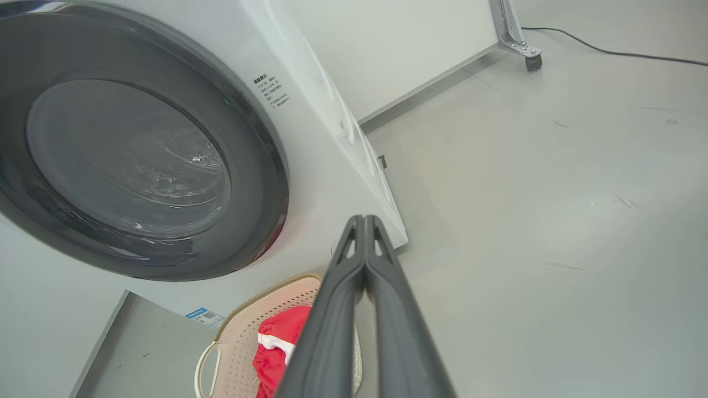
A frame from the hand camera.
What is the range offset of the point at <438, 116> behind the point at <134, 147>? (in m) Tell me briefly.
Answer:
0.470 metres more distance.
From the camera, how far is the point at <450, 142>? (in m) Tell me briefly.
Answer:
Depth: 0.760 metres.
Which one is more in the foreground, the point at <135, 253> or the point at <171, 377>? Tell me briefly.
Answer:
The point at <135, 253>, it seems.
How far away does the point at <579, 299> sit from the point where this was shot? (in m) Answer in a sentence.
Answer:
It's 0.374 metres away.
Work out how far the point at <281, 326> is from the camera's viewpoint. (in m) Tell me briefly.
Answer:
Looks like 0.479 metres.
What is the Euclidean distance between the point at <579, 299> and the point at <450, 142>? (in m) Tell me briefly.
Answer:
About 0.490 metres, straight-line.
